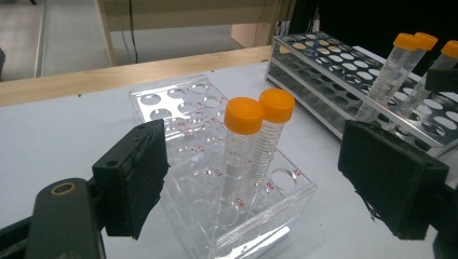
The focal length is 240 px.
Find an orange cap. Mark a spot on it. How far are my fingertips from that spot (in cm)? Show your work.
Where the fingertips would meet: at (249, 133), depth ≈ 11.2 cm
Orange cap: at (243, 116), depth ≈ 12.0 cm
Forward = object depth - fingertip depth = 12.0 - 11.2 = 0.8 cm
Right of the fingertips ≈ -0.2 cm
Down from the fingertips ≈ -0.9 cm
Straight-line distance = √(forward² + right² + down²) = √(0.8² + (-0.2)² + (-0.9)²) = 1.2 cm
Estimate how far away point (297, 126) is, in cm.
31.2
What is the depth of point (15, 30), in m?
2.01
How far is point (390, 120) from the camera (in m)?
0.24
